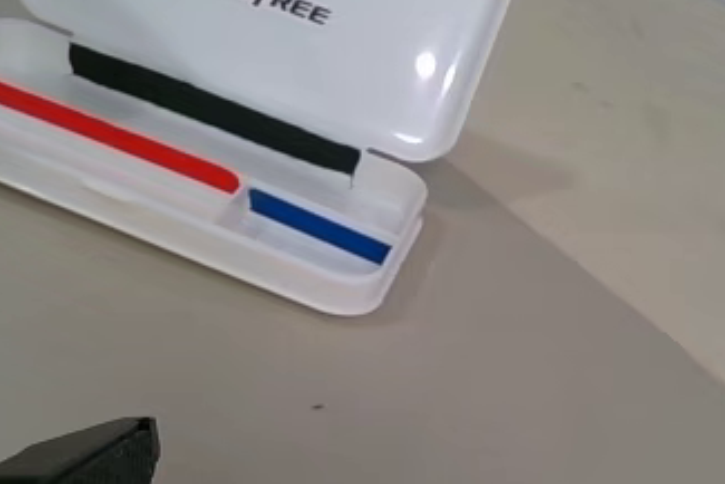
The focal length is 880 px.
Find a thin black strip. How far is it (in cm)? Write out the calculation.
Pixel: (155, 88)
Opposite edges: (70, 56), (357, 163)
Apparent size = sqrt((357 - 70)^2 + (163 - 56)^2) = 306 px
Real size ≈ 12.1 cm
Depth = focal length * real size / apparent size = 880 * 12.1 / 306 = 34.8 cm
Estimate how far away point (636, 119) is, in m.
0.506
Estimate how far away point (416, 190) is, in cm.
35.5
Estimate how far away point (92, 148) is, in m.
0.310
